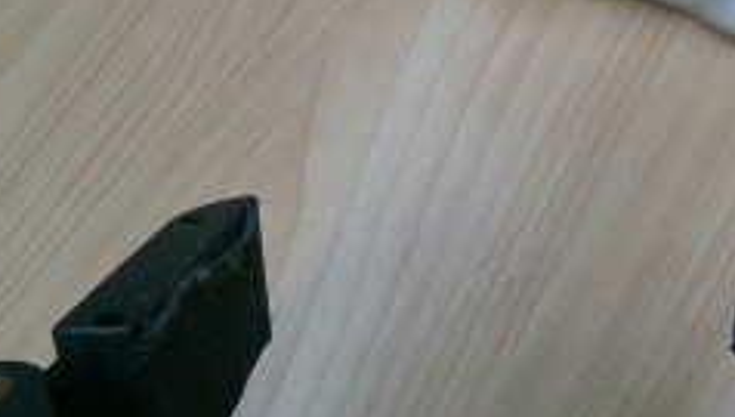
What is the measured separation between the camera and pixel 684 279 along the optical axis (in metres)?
0.14

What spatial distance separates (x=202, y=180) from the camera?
187mm

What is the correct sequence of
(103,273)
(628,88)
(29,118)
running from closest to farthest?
(628,88)
(103,273)
(29,118)

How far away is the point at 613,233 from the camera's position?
14.7 centimetres

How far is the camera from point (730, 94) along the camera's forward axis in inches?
6.04

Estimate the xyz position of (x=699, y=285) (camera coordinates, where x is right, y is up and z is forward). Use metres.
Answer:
(0.072, -0.016, 0.136)

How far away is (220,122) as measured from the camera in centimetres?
19.5

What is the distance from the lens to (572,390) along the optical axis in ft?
0.44

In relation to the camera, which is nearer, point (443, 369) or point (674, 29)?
point (443, 369)

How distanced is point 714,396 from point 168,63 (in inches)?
6.83

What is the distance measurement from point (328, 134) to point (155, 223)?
0.168 ft

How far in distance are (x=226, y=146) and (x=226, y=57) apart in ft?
0.10

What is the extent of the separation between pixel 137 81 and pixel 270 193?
62mm

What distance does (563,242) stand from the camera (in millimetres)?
149

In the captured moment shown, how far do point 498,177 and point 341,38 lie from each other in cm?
6.6

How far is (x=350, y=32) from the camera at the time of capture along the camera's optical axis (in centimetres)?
19.6

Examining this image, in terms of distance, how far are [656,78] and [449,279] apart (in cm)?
7.2

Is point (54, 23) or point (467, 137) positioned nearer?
point (467, 137)

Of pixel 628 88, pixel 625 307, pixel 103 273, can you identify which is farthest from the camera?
pixel 103 273

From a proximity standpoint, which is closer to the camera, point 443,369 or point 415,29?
point 443,369

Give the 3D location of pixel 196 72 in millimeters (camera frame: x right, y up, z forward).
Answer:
(-49, 39, 206)

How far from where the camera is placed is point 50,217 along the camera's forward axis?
197mm

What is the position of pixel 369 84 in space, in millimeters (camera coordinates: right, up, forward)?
(1, 33, 186)
